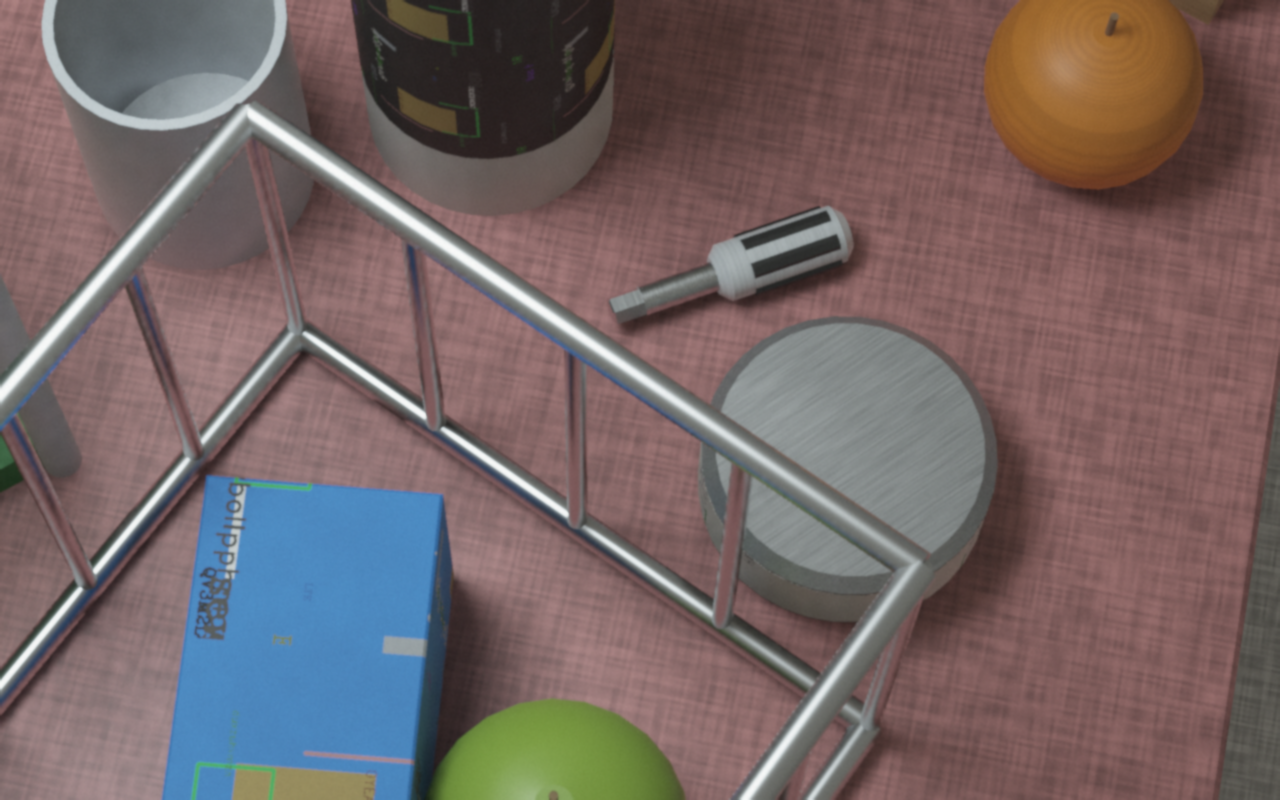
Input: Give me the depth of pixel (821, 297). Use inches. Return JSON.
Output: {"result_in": 36.2}
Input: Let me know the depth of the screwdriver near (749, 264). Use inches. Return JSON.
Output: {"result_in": 35.6}
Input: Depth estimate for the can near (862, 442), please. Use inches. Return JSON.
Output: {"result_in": 34.1}
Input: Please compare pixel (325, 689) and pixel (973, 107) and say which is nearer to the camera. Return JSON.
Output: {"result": "pixel (325, 689)"}
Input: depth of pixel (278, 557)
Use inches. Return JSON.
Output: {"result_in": 32.0}
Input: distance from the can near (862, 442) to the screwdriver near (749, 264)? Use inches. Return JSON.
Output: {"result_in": 2.8}
